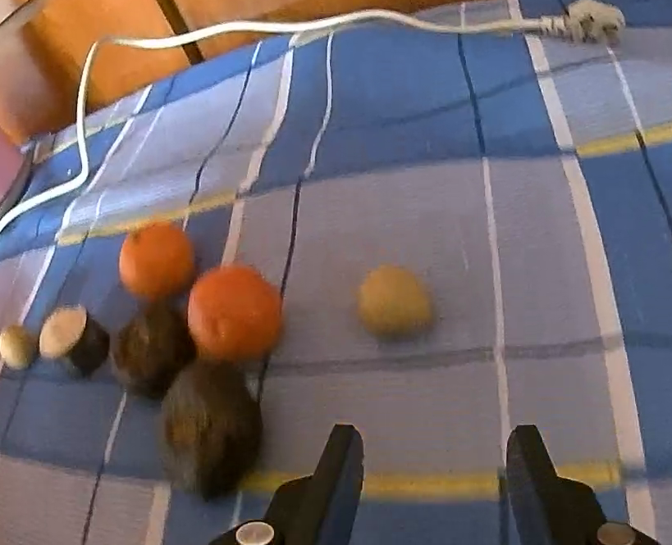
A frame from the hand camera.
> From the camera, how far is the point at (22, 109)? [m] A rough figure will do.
Approximately 0.52 m.
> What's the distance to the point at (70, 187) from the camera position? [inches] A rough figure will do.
Approximately 15 in.
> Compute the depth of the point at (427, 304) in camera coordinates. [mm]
Approximately 175 mm.
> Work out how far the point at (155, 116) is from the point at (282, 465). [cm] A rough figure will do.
Approximately 34 cm.
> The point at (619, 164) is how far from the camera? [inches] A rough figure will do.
Approximately 8 in.
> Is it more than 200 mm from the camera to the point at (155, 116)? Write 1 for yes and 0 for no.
1
